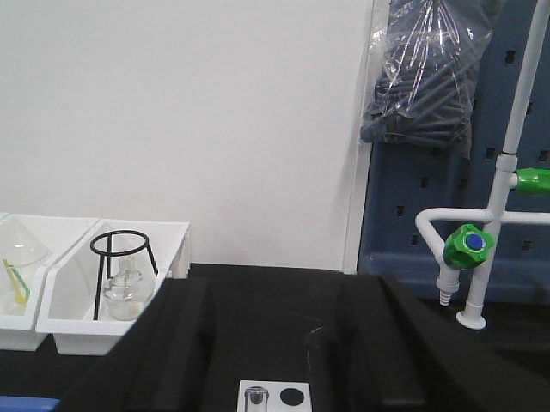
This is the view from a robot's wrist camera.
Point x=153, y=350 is 36.1 cm above the work surface.
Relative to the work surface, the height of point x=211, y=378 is 0.0 cm.
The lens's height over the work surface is 41.8 cm.
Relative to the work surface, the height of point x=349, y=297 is 36.2 cm.
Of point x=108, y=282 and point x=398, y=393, point x=398, y=393 is higher.
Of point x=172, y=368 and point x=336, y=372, point x=172, y=368 is higher.
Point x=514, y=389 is 36.9 cm above the work surface.
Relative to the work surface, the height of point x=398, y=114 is 32.0 cm.
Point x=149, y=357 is 36.2 cm above the work surface.
